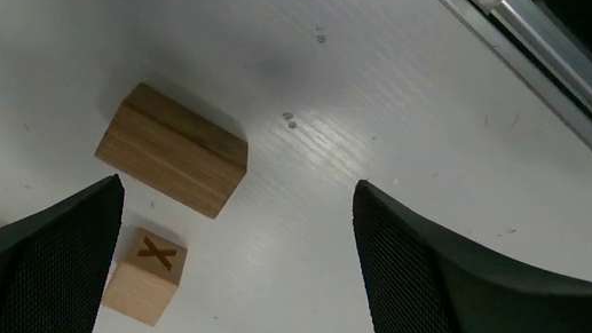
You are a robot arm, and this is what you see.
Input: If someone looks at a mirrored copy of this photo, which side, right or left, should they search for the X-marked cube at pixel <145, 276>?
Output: Right
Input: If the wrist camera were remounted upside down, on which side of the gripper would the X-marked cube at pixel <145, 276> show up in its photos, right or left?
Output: Right
